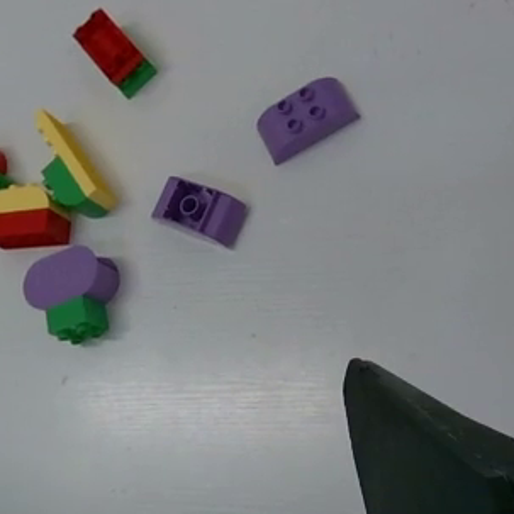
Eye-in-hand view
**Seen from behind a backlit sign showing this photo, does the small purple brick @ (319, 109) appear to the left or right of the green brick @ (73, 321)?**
left

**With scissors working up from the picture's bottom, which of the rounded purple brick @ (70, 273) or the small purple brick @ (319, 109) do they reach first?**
the rounded purple brick

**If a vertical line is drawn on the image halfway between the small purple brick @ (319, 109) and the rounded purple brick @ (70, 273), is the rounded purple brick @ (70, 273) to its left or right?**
left

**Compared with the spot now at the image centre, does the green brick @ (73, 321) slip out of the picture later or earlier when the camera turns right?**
earlier

